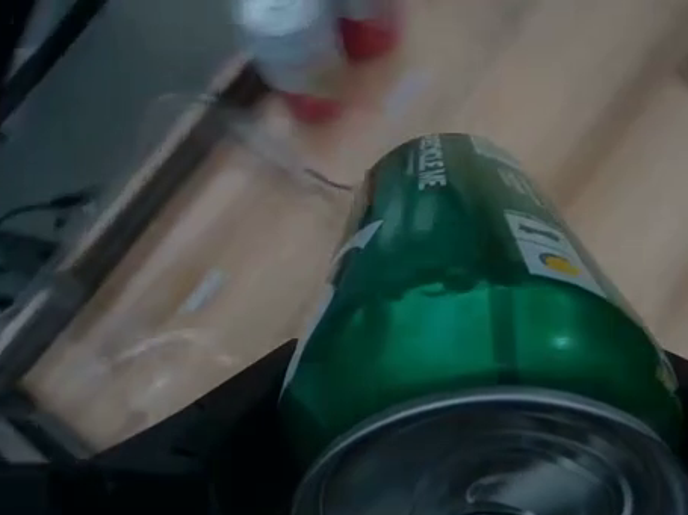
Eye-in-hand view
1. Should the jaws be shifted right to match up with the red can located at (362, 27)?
No
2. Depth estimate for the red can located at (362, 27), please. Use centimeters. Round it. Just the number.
37
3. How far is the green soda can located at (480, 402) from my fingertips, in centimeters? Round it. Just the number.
5
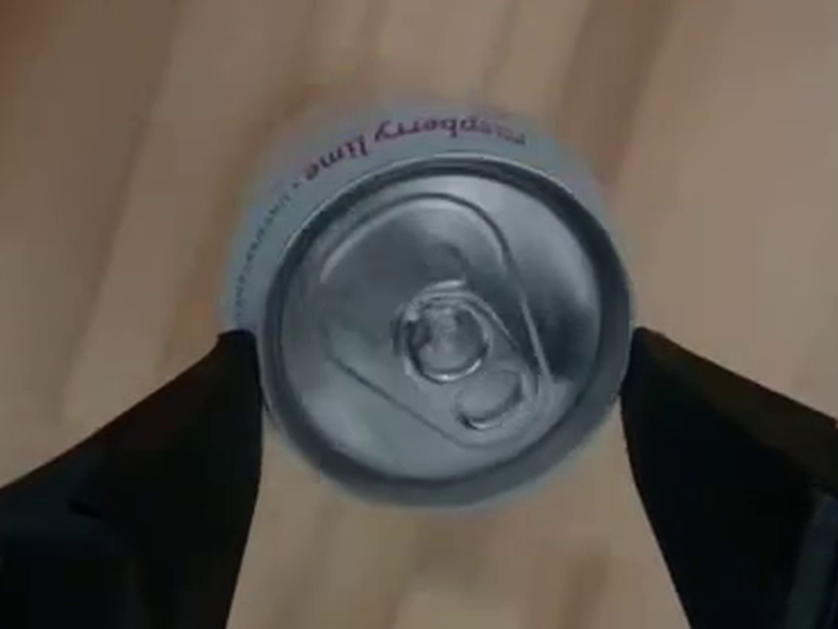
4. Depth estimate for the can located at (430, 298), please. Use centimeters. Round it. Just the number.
11
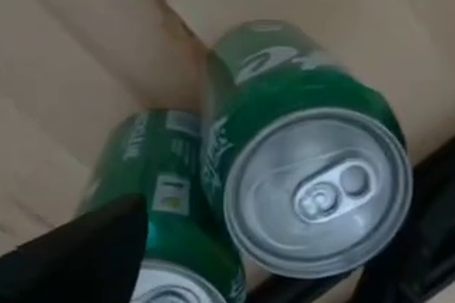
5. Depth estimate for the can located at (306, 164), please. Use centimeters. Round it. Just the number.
12
